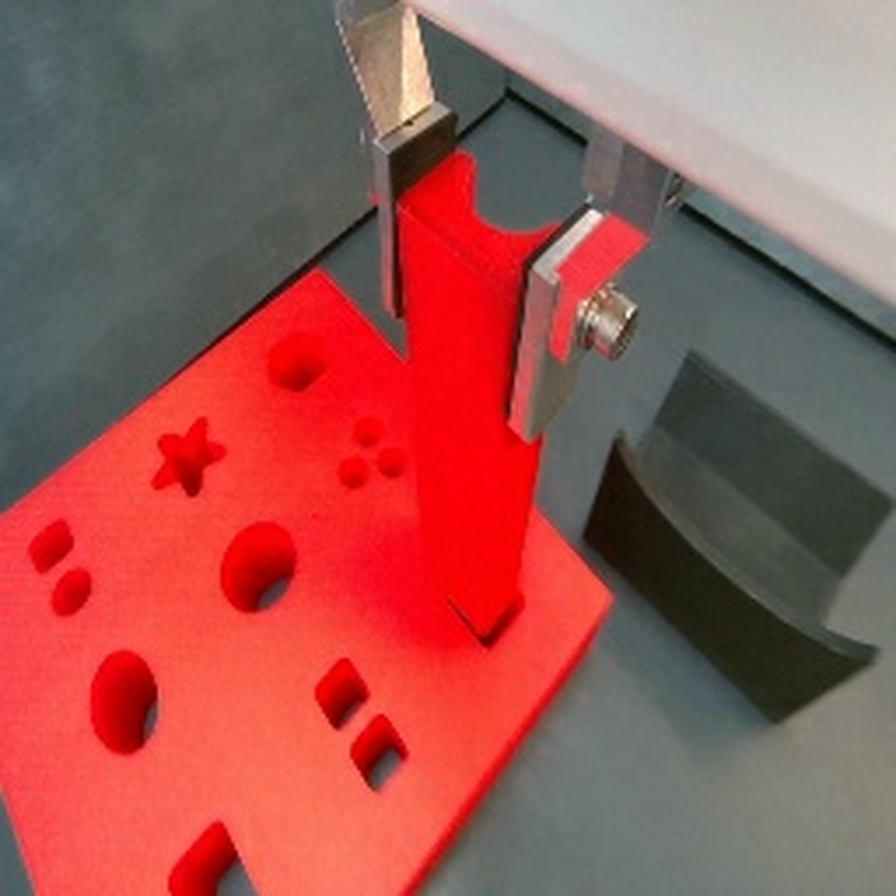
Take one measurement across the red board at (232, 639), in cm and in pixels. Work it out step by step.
True size ≈ 22.8 cm
Edges: (75, 463), (428, 860)
Size in pixels = √((428 − 75)² + (860 − 463)²) = 531 px
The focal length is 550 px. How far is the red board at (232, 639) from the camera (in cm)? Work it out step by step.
Depth = focal length × true size / size in pixels = 550 × 22.8 / 531 = 23.6 cm
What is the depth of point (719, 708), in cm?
27.3
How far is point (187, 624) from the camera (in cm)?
24.5
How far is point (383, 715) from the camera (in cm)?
22.8
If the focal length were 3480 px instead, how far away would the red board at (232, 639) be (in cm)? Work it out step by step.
Depth = focal length × true size / size in pixels = 3480 × 22.8 / 531 = 149.4 cm
